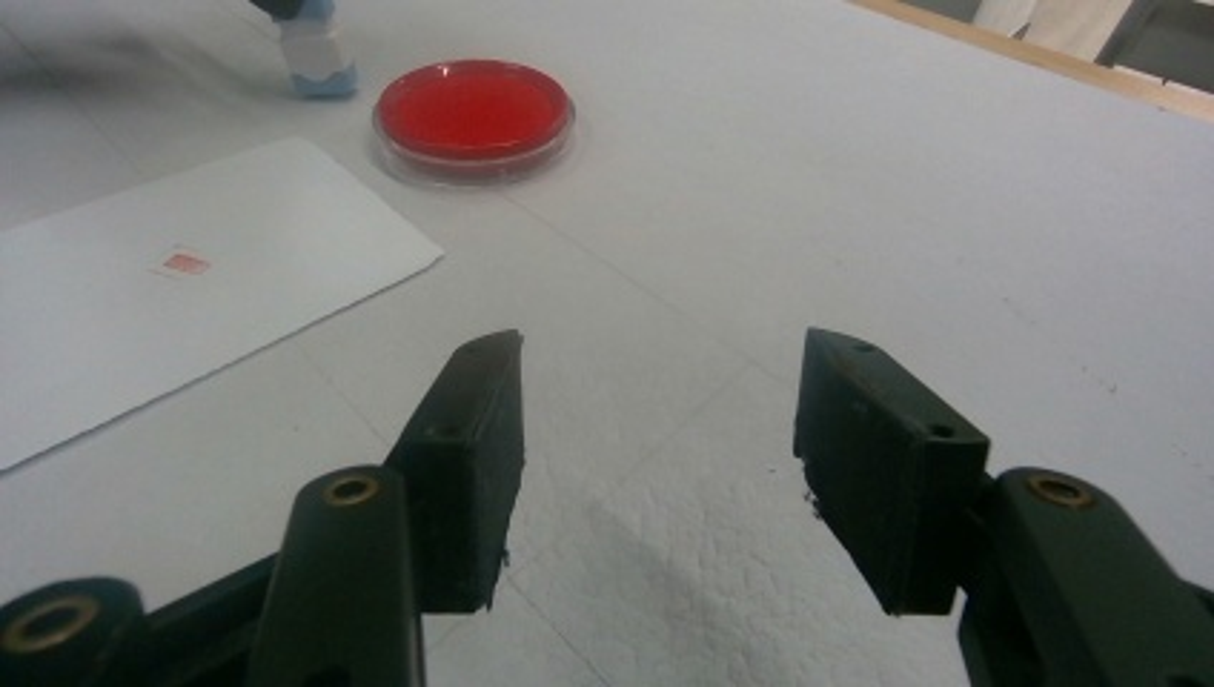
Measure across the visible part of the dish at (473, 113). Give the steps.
True size ≈ 7.7 cm
Edges: (373, 118), (574, 118)
Apparent size = 574 − 373 = 201 px
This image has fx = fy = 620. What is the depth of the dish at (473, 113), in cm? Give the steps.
Depth = focal length × true size ÷ apparent size = 620 × 7.7 ÷ 201 = 23.8 cm
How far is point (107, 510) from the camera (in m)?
0.140
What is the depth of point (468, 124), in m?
0.240
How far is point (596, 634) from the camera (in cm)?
12.8
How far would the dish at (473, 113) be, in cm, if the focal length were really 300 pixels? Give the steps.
Depth = focal length × true size ÷ apparent size = 300 × 7.7 ÷ 201 = 11.5 cm
